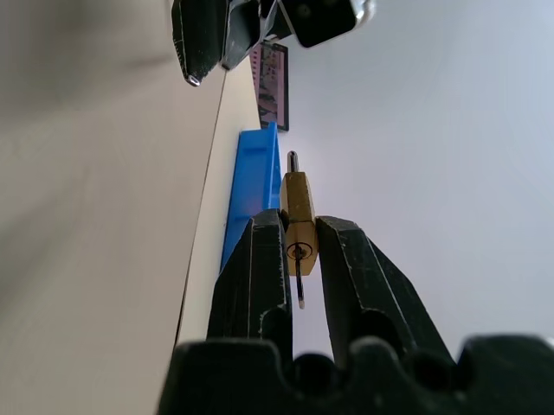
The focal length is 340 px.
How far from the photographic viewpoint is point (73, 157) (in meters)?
0.168

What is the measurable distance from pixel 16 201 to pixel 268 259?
123 millimetres

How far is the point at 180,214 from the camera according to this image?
30.5cm

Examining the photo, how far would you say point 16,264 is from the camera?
0.452 ft

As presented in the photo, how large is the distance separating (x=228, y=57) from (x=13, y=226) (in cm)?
11.2

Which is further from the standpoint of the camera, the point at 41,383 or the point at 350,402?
the point at 41,383

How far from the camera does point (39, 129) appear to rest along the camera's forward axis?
0.147 metres

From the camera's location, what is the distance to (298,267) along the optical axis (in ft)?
0.326

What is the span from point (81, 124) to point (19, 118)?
3.8 cm

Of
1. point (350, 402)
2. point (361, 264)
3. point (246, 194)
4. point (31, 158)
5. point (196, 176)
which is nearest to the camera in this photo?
point (350, 402)

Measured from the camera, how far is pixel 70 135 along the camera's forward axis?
0.166 m

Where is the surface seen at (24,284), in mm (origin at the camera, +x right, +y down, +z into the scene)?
(-103, 33, 142)

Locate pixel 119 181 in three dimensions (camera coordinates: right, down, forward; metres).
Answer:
(-0.093, -0.014, 0.207)

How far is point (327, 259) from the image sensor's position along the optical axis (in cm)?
8.5

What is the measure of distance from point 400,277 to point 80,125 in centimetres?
17.0

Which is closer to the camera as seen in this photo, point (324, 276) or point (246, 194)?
point (324, 276)

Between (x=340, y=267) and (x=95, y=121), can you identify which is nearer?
(x=340, y=267)

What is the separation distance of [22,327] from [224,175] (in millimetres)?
346

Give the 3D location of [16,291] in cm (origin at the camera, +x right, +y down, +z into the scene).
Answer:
(-10.4, 3.5, 13.8)

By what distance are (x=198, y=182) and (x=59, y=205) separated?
0.202 meters

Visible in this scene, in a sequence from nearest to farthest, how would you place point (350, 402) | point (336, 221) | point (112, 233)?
point (350, 402), point (336, 221), point (112, 233)

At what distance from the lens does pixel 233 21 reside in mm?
150

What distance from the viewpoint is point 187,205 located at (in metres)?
0.323
